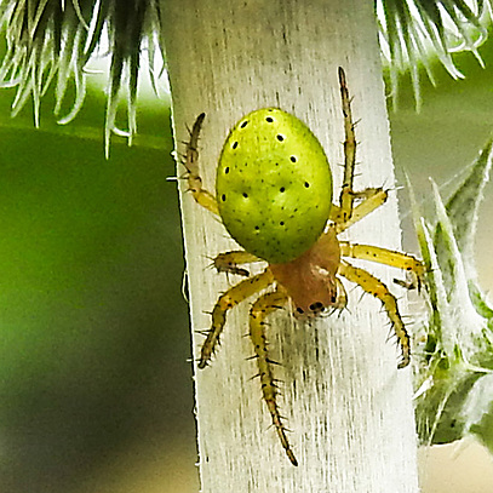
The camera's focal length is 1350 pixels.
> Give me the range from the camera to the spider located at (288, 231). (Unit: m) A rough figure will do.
0.04 m
